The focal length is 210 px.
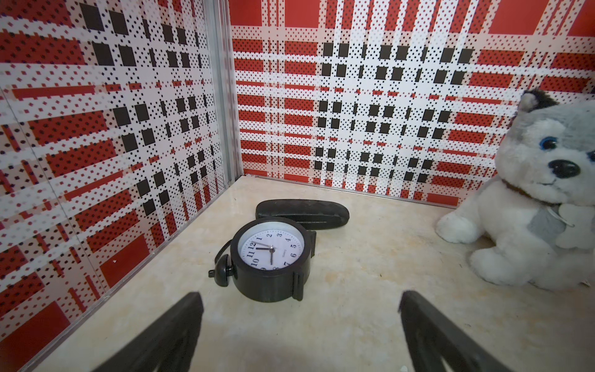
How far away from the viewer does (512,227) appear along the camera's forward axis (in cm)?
26.1

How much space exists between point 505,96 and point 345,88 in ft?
0.940

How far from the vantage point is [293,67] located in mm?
432

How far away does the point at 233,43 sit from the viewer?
1.433 feet

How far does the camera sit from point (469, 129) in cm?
41.5

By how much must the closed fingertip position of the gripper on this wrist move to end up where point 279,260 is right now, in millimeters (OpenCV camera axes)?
(-25, 37, 159)

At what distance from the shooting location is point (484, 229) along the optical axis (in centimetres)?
31.8

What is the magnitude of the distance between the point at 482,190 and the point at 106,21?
537 mm

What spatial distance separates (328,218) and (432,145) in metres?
0.290

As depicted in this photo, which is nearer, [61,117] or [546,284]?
[61,117]

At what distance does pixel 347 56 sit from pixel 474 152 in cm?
31.8

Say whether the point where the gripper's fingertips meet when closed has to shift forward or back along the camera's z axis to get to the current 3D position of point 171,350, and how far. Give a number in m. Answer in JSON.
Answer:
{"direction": "back", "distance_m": 0.017}

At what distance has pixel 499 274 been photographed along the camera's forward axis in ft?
0.870

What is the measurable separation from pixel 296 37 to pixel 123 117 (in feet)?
1.057

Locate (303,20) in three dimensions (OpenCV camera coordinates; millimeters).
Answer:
(7, -289, 394)

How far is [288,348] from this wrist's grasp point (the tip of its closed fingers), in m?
0.141

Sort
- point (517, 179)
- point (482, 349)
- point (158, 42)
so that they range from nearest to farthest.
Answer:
point (482, 349)
point (517, 179)
point (158, 42)

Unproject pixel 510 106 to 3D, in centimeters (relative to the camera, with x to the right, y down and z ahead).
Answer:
(38.9, -13.3, 38.4)

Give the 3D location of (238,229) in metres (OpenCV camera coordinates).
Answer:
(-0.100, 0.070, 0.341)

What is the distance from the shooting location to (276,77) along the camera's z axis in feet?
1.467

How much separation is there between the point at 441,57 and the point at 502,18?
90 mm

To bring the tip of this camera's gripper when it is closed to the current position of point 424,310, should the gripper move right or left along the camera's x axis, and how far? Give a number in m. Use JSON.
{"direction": "right", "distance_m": 0.047}

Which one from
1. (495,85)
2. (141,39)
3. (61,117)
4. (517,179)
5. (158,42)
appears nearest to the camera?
(61,117)

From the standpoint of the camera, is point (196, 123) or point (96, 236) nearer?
point (96, 236)

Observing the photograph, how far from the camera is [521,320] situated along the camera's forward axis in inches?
9.13

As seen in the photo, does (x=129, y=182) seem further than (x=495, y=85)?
No

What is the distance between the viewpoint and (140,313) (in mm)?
219
